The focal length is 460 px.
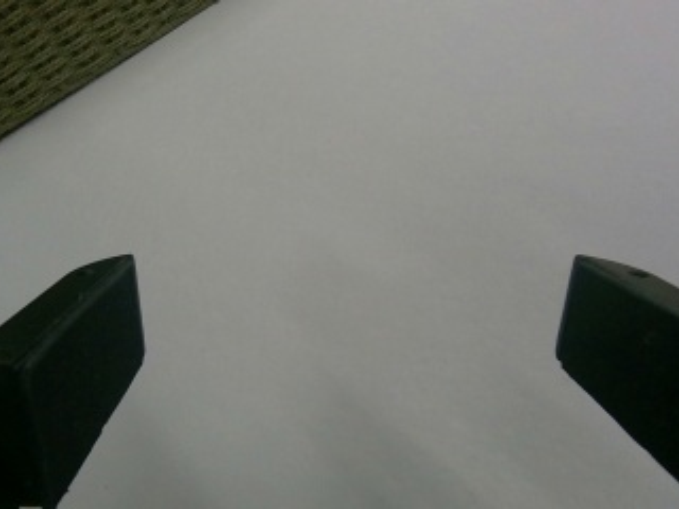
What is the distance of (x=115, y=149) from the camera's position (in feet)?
1.01

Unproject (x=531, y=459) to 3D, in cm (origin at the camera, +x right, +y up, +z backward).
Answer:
(7.2, -7.7, -17.9)

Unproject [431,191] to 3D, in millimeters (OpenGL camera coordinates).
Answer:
(49, 34, -253)

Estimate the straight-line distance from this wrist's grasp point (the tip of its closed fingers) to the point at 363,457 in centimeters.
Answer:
10.6

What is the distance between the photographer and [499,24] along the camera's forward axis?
0.32 metres

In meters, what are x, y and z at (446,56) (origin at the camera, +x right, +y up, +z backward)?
(0.071, 0.132, -0.312)

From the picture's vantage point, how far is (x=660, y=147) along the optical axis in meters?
0.25

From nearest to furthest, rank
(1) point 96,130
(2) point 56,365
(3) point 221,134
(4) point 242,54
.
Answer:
(2) point 56,365, (3) point 221,134, (1) point 96,130, (4) point 242,54

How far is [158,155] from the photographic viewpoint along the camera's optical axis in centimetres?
29.8

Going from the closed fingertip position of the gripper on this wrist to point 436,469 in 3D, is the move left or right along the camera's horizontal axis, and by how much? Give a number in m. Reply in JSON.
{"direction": "right", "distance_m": 0.037}

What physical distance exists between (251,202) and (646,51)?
0.825ft

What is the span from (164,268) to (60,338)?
195 mm

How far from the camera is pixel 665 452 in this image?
77 mm

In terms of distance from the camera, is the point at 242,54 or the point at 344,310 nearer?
the point at 344,310

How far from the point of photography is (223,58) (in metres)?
0.35

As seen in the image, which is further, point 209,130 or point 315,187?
point 209,130

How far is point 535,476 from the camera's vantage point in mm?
176

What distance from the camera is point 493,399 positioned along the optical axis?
0.19m

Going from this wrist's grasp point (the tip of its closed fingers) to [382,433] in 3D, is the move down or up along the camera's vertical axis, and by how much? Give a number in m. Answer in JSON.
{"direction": "down", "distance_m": 0.067}

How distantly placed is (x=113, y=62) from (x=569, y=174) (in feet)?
1.11

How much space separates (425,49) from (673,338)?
0.29m

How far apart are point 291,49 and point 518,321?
252 mm

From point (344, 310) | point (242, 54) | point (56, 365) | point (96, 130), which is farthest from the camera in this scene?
point (242, 54)

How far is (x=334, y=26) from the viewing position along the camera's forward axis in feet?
1.15

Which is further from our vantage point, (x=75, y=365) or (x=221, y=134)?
(x=221, y=134)

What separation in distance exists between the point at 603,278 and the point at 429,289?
13.7cm

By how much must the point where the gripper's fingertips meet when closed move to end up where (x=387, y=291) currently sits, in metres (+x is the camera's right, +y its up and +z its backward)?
(0.022, -0.011, -0.112)
